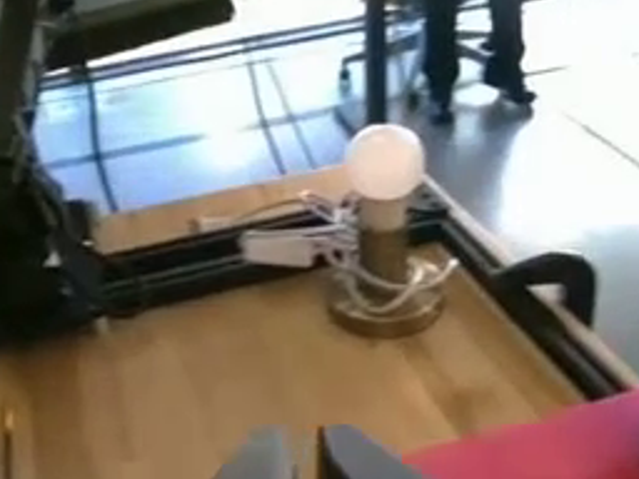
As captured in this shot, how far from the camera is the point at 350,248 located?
2.225ft

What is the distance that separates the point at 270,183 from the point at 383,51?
1.980 m

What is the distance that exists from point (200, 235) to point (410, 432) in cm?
29.6

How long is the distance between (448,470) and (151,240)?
415 mm

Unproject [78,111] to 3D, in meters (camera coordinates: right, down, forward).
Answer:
(-1.049, -0.554, 3.477)

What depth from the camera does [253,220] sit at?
75.4 centimetres

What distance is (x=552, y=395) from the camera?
571 millimetres

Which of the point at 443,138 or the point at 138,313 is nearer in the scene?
the point at 138,313

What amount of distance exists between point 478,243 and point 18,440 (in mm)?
410

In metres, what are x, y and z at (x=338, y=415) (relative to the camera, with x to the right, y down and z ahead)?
(0.012, 0.123, 0.561)

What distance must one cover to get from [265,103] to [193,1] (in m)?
2.364

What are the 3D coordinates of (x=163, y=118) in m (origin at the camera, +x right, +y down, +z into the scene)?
(-0.646, -0.491, 3.321)

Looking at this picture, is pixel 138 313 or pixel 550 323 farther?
pixel 138 313

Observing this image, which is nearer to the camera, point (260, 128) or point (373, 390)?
point (373, 390)

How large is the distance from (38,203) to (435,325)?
324 mm

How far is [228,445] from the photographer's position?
54.1cm

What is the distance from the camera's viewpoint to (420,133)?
306.9 cm

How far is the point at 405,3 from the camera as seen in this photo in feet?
10.306

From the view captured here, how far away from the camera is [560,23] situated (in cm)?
380.5

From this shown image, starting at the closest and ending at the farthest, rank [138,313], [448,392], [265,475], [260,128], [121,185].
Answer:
[265,475] < [448,392] < [138,313] < [121,185] < [260,128]

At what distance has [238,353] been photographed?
0.627 m

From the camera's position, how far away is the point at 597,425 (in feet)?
1.533

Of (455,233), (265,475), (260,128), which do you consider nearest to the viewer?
(265,475)
